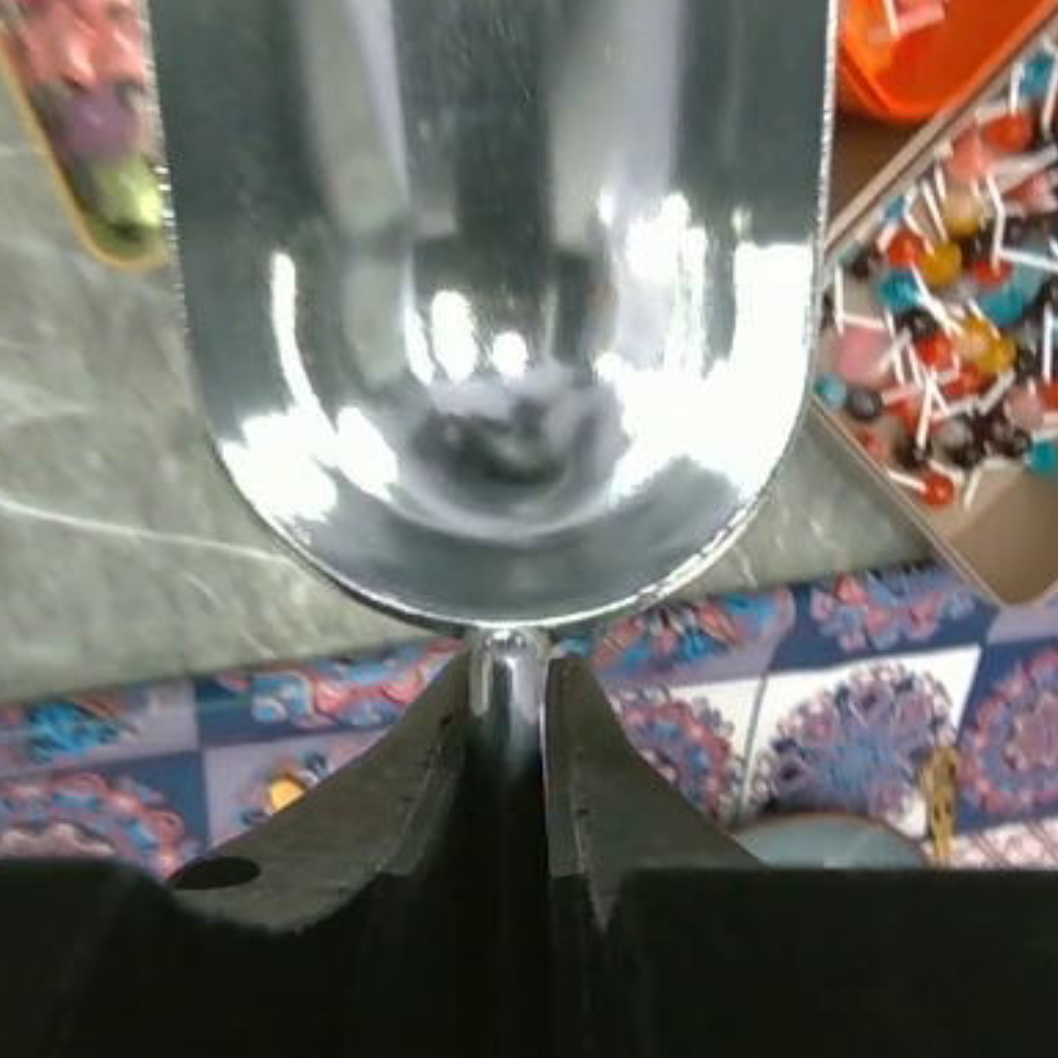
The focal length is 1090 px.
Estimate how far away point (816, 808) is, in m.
0.519
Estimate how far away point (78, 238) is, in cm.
31.0
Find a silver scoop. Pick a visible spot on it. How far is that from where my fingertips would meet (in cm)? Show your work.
Where the fingertips would meet: at (520, 678), depth ≈ 14.9 cm
Silver scoop: at (497, 136), depth ≈ 10.3 cm
Ahead = object depth - fingertip depth = 10.3 - 14.9 = -4.6 cm
Right of the fingertips ≈ -0.1 cm
Down from the fingertips ≈ -5.7 cm
Total distance = √(ahead² + right² + down²) = √((-4.6)² + (-0.1)² + (-5.7)²) = 7.3 cm
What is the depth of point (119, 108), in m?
0.296
